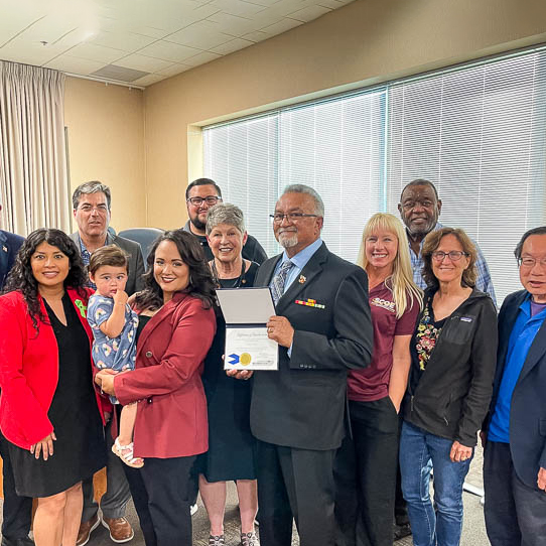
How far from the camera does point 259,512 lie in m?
2.23

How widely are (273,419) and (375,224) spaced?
0.99 m

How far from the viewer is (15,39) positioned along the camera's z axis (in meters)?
4.97

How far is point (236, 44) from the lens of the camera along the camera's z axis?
5.23 m

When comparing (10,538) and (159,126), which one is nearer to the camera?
(10,538)

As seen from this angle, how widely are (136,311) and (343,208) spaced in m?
3.06

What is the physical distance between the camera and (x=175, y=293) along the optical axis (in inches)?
83.0

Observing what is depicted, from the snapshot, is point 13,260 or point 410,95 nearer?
point 13,260

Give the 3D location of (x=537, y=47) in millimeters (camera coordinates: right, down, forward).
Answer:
(1735, -1477, 3457)

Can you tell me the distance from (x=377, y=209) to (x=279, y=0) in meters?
1.88

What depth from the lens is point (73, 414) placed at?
208cm

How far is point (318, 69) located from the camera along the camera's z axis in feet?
15.4

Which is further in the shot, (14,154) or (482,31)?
(14,154)

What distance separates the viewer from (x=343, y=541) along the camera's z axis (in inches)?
95.3

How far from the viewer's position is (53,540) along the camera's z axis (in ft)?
6.84

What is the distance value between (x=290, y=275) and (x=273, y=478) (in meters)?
0.87

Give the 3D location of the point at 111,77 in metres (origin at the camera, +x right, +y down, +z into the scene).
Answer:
(-1.97, -2.39, 6.30)

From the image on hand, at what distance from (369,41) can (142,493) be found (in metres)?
3.74

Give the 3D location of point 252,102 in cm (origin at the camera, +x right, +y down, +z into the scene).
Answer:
(-21, -176, 536)

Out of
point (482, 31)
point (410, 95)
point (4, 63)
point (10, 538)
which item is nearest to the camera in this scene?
point (10, 538)

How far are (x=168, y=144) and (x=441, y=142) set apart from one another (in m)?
3.65

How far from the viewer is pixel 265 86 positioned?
5.21 metres

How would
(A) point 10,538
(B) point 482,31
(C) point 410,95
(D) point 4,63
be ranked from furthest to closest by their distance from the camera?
(D) point 4,63 > (C) point 410,95 > (B) point 482,31 > (A) point 10,538
